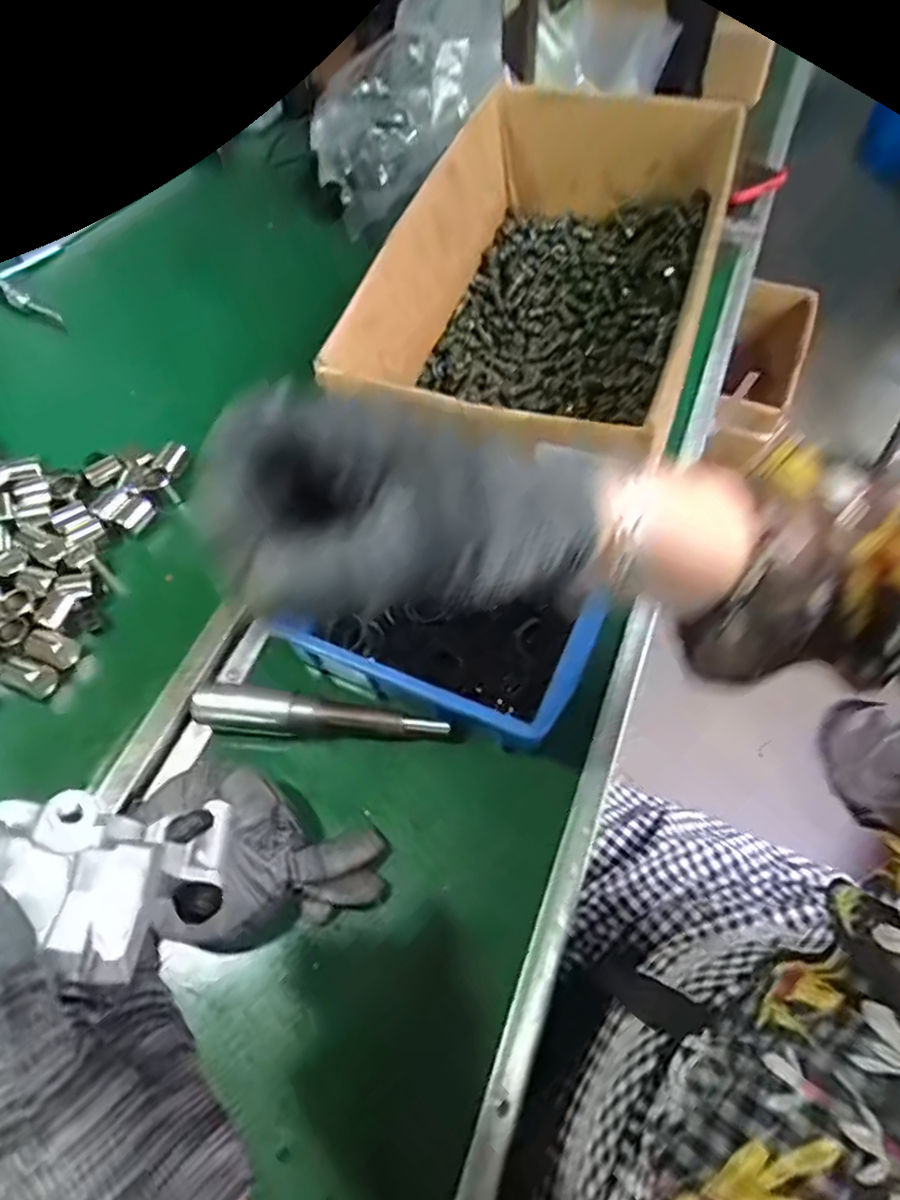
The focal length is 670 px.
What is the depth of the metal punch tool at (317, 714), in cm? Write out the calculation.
Edge pixels: (189, 706), (450, 727)
Physical size parallel to the image plane ≈ 17.5 cm
Apparent size = √((450 − 189)² + (727 − 706)²) = 262 px
Distance from the camera = focal length × physical size / apparent size = 670 × 17.5 / 262 = 44.8 cm
